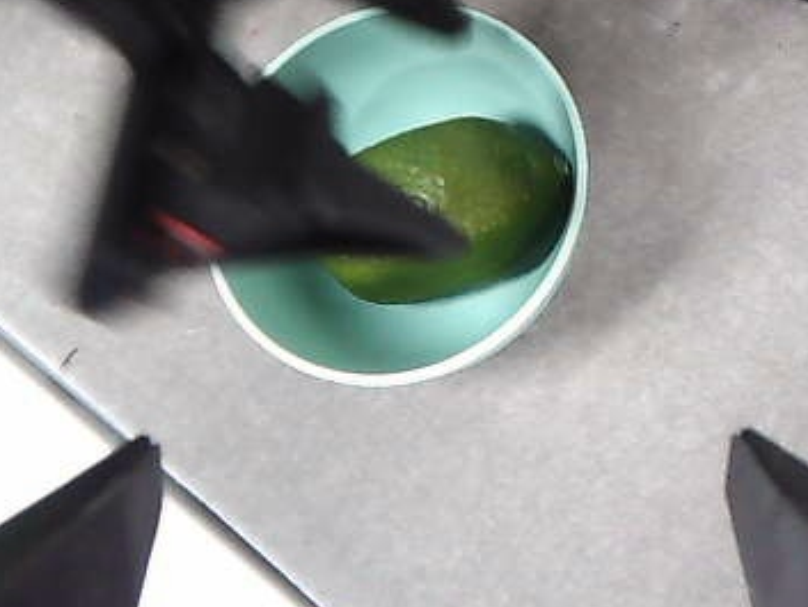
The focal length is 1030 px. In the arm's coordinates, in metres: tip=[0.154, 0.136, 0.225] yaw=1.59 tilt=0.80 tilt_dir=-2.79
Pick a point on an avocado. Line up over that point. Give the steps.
Avocado: at (488, 188)
Going straight down, the gripper lands at: (661, 563)
Gap right in the picture ≈ -0.037 m
Gap up in the picture ≈ 0.103 m
Picture right, in the arm's axes = (cos(yaw), sin(yaw)) = (cos(1.59), sin(1.59)) = (-0.019, 1.000)
Picture up, in the arm's axes = (-sin(yaw), cos(yaw)) = (-1.000, -0.019)
Move = gap right × picture right + gap up × picture up = -0.037 × (-0.019, 1.000) + 0.103 × (-1.000, -0.019) = (-0.102, -0.039) m
Goal = tip + move = (0.154, 0.136) + (-0.102, -0.039) = (0.052, 0.097) m
Length of the move = √((-0.102)² + (-0.039)²) = 0.109 m
Lined up before the move (within 0.02 m)? 0.109 ≥ 0.02, so no
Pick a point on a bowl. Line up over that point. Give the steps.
Bowl: at (383, 351)
Going straight down, the gripper lands at: (661, 563)
Gap right in the picture ≈ -0.077 m
Gap up in the picture ≈ 0.061 m
Picture right, in the arm's axes = (cos(yaw), sin(yaw)) = (cos(1.59), sin(1.59)) = (-0.019, 1.000)
Picture up, in the arm's axes = (-sin(yaw), cos(yaw)) = (-1.000, -0.019)
Move = gap right × picture right + gap up × picture up = -0.077 × (-0.019, 1.000) + 0.061 × (-1.000, -0.019) = (-0.060, -0.078) m
Goal = tip + move = (0.154, 0.136) + (-0.060, -0.078) = (0.094, 0.058) m
Length of the move = √((-0.060)² + (-0.078)²) = 0.098 m
Lined up before the move (within 0.02 m)? 0.098 ≥ 0.02, so no
